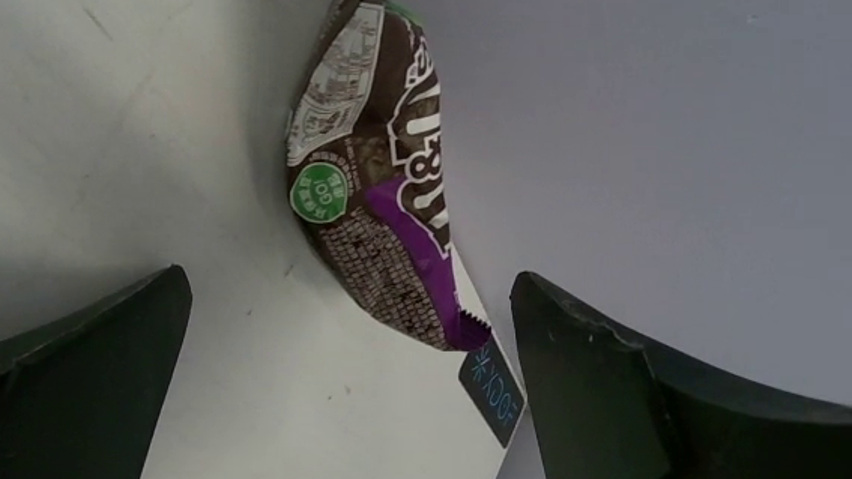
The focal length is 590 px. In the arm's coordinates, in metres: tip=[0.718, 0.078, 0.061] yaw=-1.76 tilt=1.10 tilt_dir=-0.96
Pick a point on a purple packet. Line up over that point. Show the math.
Purple packet: pixel (380, 207)
Where the gripper would land: (258, 260)
Error right in the image ≈ 0.014 m
Error up in the image ≈ 0.017 m
Image right, in the arm's axes = (cos(yaw), sin(yaw)) = (cos(-1.76), sin(-1.76)) = (-0.188, -0.982)
Image up, in the arm's axes = (-sin(yaw), cos(yaw)) = (0.982, -0.188)
Move = error right · image right + error up · image up = 0.014 · (-0.188, -0.982) + 0.017 · (0.982, -0.188) = (0.014, -0.017) m
Goal = tip + move = (0.718, 0.078) + (0.014, -0.017) = (0.732, 0.061) m
Length of the move = √(0.014² + (-0.017)²) = 0.022 m
Lined up already (within 0.02 m)? 0.022 ≥ 0.02, so no
